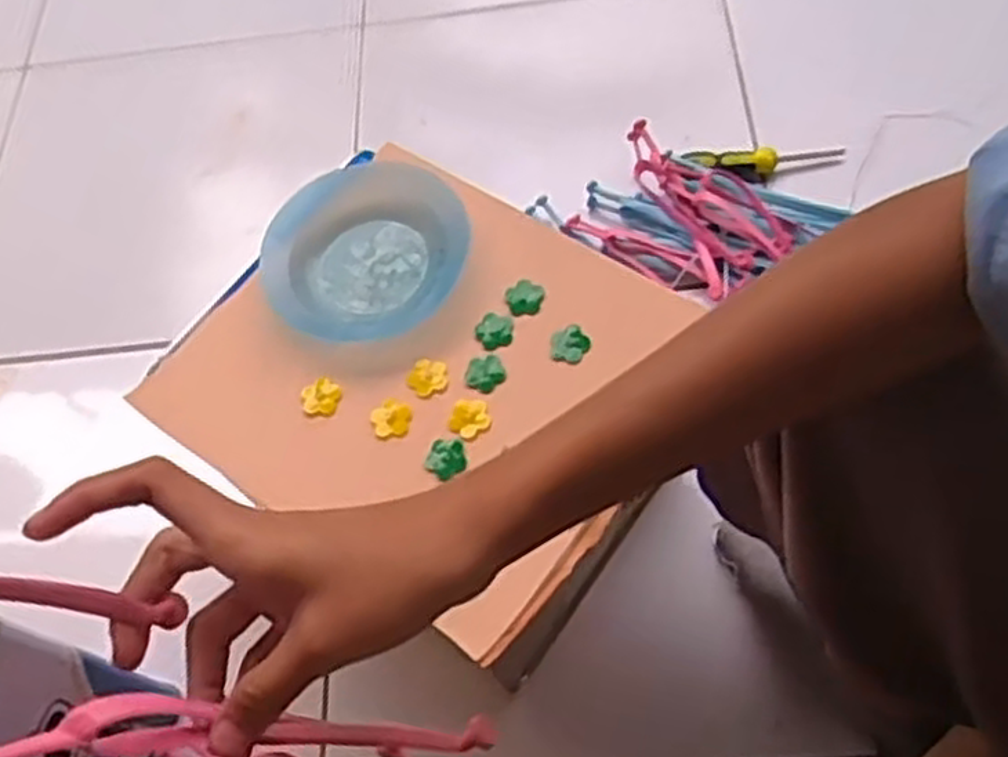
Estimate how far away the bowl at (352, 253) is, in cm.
59.4
